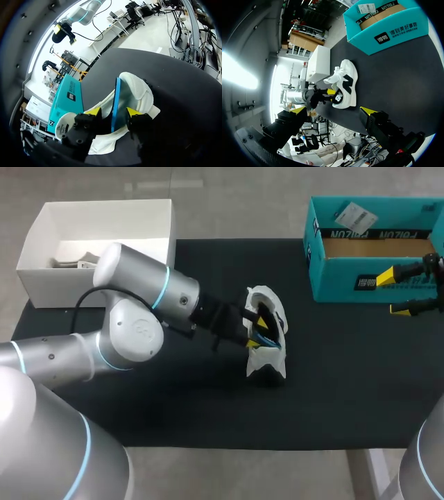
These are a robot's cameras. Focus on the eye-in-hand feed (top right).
Measured from the camera, the spot at (316, 117) is 91.8 in away.
In this image, the depth of the spot at (303, 89) is roughly 17.6 in.
The z-distance from the camera to the shoe near (345, 87) is 14.3 in.
Looking at the spot at (329, 130) and the spot at (384, 53), what sits nearer the lens is the spot at (384, 53).
The distance from the camera to the spot at (355, 65) is 16.5 in.
